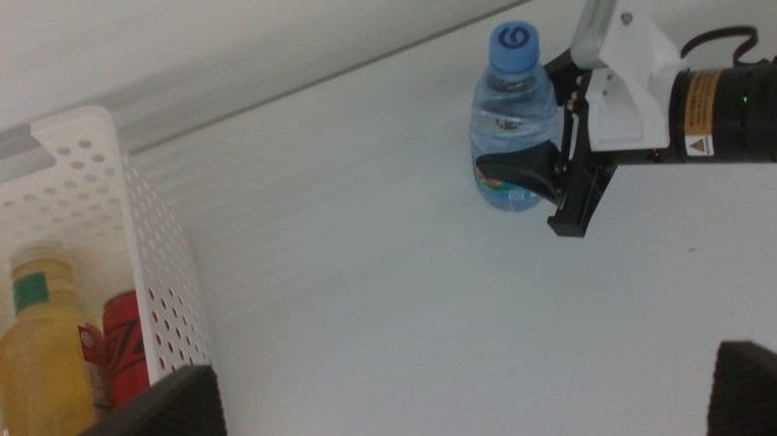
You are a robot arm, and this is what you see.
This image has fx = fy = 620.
Along the direction of approach, how far does the juice bottle @ (52,378) lie ahead of the tips?
(A) 258 mm
(B) 554 mm
(A)
lateral offset of the juice bottle @ (52,378) from the gripper fingers?
(A) 261 mm left
(B) 261 mm right
(A)
Is the red can positioned to the left or right of the gripper in this frame?
(A) left
(B) right
(A)
how far ahead of the gripper tips is the red can along its axis
(A) 131 mm
(B) 266 mm
(B)
